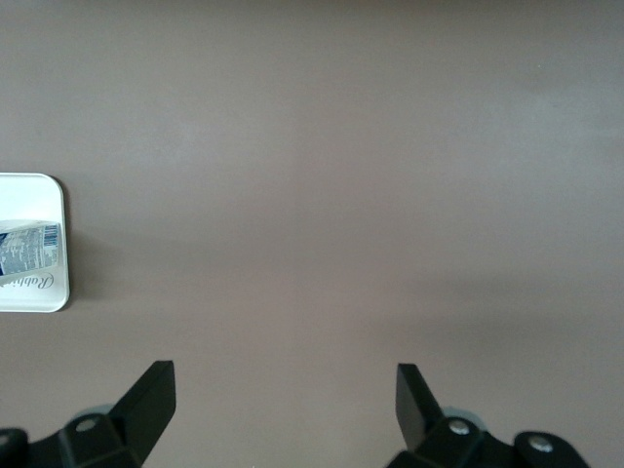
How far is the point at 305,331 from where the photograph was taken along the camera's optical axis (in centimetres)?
60.5

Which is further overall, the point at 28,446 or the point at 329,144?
the point at 329,144

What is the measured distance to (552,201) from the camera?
1.873 ft

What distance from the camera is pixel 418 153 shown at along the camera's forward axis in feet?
1.857

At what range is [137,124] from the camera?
0.568m

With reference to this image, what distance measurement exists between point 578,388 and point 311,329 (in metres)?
0.446

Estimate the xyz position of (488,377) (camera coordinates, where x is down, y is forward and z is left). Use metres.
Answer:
(0.231, 0.608, -0.283)

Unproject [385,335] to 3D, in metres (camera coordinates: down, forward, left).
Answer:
(0.161, 0.603, -0.114)

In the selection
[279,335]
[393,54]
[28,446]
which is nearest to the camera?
[28,446]

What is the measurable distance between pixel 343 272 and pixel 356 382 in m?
0.185

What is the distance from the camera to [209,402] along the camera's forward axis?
62.4cm

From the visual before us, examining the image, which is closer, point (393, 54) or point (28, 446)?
point (28, 446)

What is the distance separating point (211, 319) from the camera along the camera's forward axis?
0.606 meters

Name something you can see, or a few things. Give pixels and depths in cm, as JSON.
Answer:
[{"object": "milk", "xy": [29, 248], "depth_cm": 53.4}]

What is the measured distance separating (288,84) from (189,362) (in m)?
0.466

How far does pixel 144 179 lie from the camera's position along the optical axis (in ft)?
1.900

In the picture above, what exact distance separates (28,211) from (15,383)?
0.295 metres

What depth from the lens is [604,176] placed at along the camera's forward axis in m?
0.565
